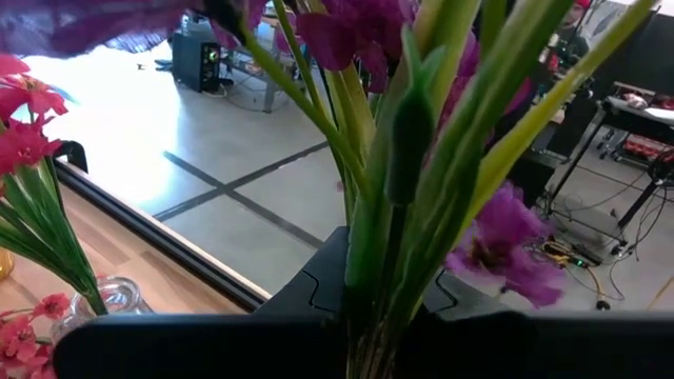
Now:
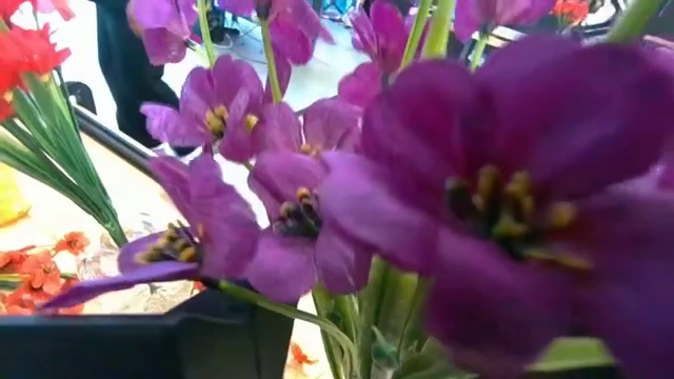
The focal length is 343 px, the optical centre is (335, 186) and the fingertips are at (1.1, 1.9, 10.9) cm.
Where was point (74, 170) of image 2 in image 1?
[55, 241]
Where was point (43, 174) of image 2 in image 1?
[25, 247]
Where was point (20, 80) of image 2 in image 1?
[13, 168]
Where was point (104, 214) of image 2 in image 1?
[83, 282]
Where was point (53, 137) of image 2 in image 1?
[37, 212]
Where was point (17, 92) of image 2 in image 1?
[9, 176]
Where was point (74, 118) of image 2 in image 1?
[59, 194]
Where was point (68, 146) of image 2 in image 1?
[51, 220]
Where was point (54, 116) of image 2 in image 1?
[40, 195]
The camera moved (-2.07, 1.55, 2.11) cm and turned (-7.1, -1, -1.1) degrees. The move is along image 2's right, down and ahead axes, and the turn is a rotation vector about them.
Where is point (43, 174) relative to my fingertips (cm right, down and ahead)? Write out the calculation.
Same point in image 1: (25, 247)
Lens distortion: small
Corrected for the turn = (25, 247) rotated by (7.1, 1, 1.1) degrees = (39, 198)
Parallax in y = 198 - 174 = 24 px
Pixels from centre = 198 - 186 = 12 px
Depth = (focal length · move down - pixels from centre · move ahead) / parallax = (343 · 1.55 - 12 · 2.11) / 24 = (531.65 - 25.32) / 24 = 506.33 / 24 = 21.1 cm
Right of the camera ≈ -18.2 cm
Down from the camera ≈ -0.8 cm
Offset = (right, down, depth) - fingertips = (-18.2, -0.8, 21.1) - (1.1, 1.9, 10.9) = (-19.3, -2.7, 10.2) cm
Between the fingers? no
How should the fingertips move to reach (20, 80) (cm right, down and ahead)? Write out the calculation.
Same point in image 1: (13, 168)
Lens distortion: small
Corrected for the turn = (13, 168) rotated by (7.1, 1, 1.1) degrees = (20, 119)
Parallax in y = 119 - 80 = 39 px
Pixels from centre = 119 - 186 = -67 px
Depth = (focal length · move down - pixels from centre · move ahead) / parallax = (343 · 1.55 - (-67) · 2.11) / 39 = (531.65 - (-141.37)) / 39 = 673.02 / 39 = 17.3 cm
Right of the camera ≈ -16.1 cm
Down from the camera ≈ -5.4 cm
Offset = (right, down, depth) - fingertips = (-16.1, -5.4, 17.3) - (1.1, 1.9, 10.9) = (-17.2, -7.3, 6.4) cm
Between the fingers? no
